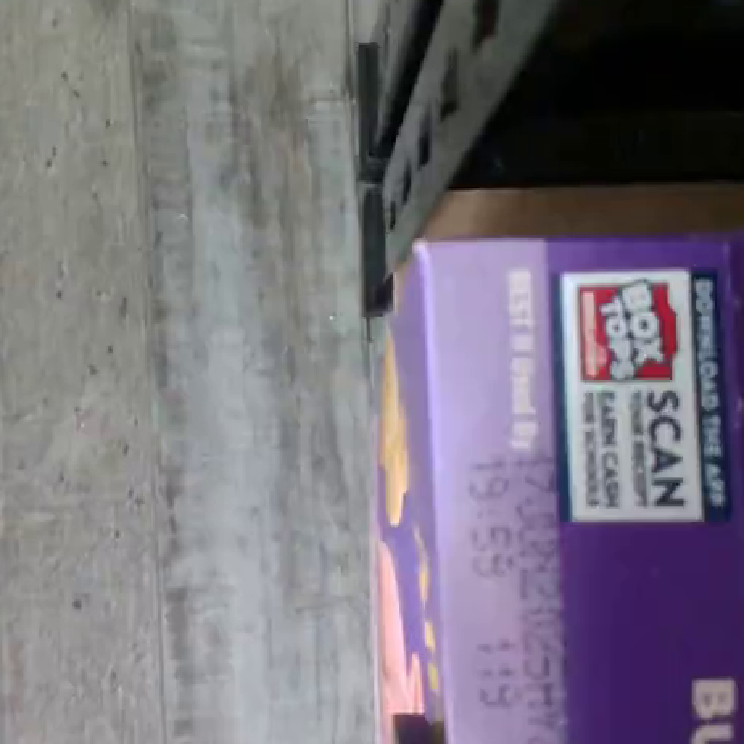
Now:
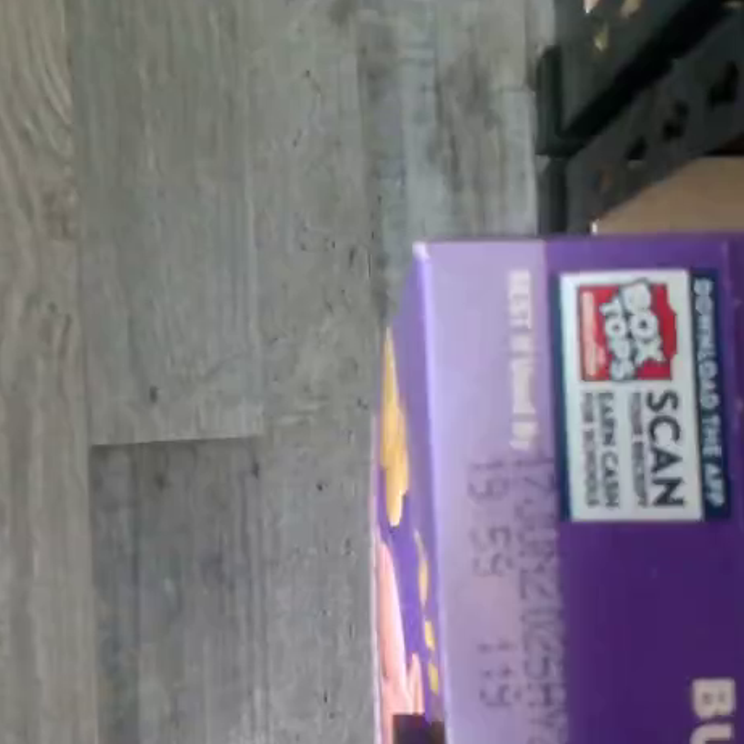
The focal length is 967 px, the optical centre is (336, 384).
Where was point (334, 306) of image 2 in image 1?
[98, 371]
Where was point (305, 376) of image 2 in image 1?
[59, 461]
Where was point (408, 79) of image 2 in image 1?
[195, 84]
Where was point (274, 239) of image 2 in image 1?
[21, 285]
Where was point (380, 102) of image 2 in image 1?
[159, 112]
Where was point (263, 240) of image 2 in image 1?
[6, 287]
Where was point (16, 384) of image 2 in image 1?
out of view
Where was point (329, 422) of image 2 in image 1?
[91, 520]
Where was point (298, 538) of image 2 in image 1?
[48, 671]
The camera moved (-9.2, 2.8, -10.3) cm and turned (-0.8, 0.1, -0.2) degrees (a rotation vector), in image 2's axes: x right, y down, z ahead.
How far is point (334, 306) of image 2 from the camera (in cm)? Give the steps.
Same point in image 1: (98, 371)
Lens distortion: small
Without the rotation = (98, 371) rotated by (0.8, -0.1, 0.2) degrees = (96, 357)
Parallax in x = 96 − 334 = -238 px
Pixels from centre = 96 − 336 = -240 px
Depth = (focal length × move right − pixels from centre × move ahead) / parallax = (967 × (-9.2) − (-240) × (-10.3)) / (-238) = (-8896.4 − 2472) / (-238) = -11368.4 / (-238) = 47.8 cm
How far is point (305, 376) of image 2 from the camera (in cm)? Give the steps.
Same point in image 1: (59, 461)
Lens distortion: small
Without the rotation = (59, 461) rotated by (0.8, -0.1, 0.2) degrees = (57, 446)
Parallax in x = 57 − 305 = -248 px
Pixels from centre = 57 − 336 = -279 px
Depth = (focal length × move right − pixels from centre × move ahead) / parallax = (967 × (-9.2) − (-279) × (-10.3)) / (-248) = (-8896.4 − 2873.7) / (-248) = -11770.1 / (-248) = 47.5 cm
